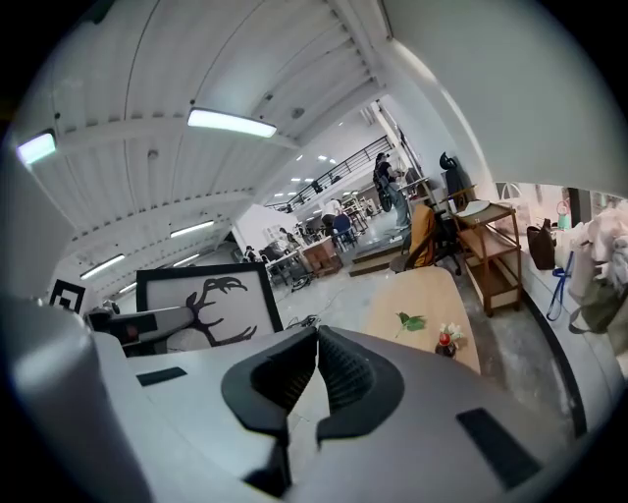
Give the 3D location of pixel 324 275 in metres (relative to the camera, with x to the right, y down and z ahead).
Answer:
(0.160, 0.515, 3.484)

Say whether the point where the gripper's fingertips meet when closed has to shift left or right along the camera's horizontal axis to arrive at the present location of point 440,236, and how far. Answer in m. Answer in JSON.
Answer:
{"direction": "right", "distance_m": 1.309}

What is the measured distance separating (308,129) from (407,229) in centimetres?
273.5

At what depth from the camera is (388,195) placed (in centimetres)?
262.2

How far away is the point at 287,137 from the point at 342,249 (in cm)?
276.6

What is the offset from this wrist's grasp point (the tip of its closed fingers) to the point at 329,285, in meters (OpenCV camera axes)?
(0.229, 0.548, 2.680)

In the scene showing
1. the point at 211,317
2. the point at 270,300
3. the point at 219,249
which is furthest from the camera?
the point at 219,249

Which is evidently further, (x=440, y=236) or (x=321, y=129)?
(x=321, y=129)

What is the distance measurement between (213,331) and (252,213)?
5539 mm

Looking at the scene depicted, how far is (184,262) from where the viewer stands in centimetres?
456.1

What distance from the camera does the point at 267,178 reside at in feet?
11.018

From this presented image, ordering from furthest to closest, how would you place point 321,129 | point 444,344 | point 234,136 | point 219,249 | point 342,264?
point 219,249 > point 342,264 > point 321,129 > point 234,136 > point 444,344

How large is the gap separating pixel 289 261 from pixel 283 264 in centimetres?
29.4

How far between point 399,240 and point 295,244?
3447 mm

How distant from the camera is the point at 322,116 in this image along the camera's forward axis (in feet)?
7.166

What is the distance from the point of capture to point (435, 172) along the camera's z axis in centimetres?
196.2

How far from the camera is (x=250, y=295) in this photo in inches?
8.92

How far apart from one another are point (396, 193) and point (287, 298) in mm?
3098

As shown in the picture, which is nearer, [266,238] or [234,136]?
[234,136]

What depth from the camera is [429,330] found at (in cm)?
49.4

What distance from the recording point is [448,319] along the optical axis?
1.553ft

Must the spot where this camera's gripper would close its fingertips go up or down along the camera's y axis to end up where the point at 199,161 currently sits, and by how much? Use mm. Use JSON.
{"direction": "up", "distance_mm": 1545}

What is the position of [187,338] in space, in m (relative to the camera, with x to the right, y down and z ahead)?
(-0.171, 0.112, 0.144)

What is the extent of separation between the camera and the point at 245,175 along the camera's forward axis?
2.998 meters

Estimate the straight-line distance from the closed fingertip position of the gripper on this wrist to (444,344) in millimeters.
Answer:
440

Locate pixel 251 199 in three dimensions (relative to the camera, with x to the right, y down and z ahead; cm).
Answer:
(-188.1, -153.9, 392.7)

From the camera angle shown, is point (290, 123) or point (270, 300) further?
point (290, 123)
